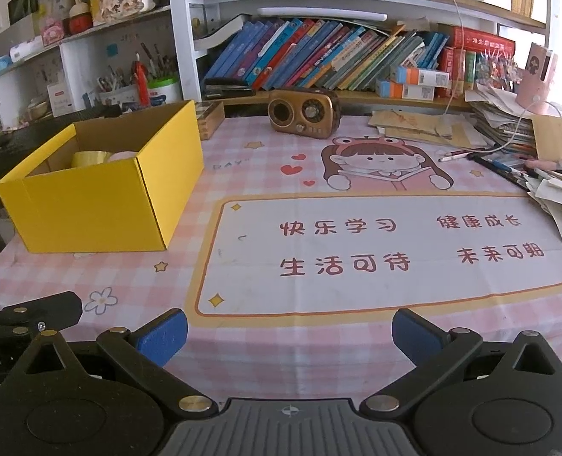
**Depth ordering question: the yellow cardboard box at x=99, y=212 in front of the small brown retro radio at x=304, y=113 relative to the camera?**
yes

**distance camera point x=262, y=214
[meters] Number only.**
0.386

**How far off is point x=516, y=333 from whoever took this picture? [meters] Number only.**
0.227

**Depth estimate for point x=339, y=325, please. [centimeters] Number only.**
25.4

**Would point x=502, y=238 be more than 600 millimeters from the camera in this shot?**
no

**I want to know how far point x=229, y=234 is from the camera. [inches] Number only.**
14.1

